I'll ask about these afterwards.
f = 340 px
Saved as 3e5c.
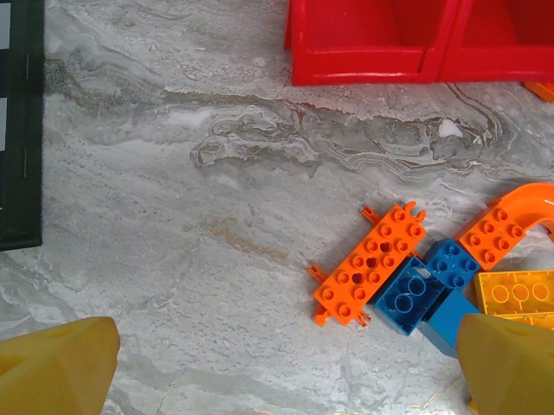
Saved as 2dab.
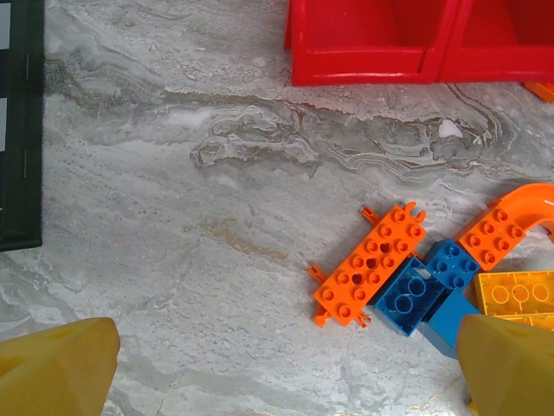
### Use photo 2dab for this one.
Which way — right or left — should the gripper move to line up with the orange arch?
Right

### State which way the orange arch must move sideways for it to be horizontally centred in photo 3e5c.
Left

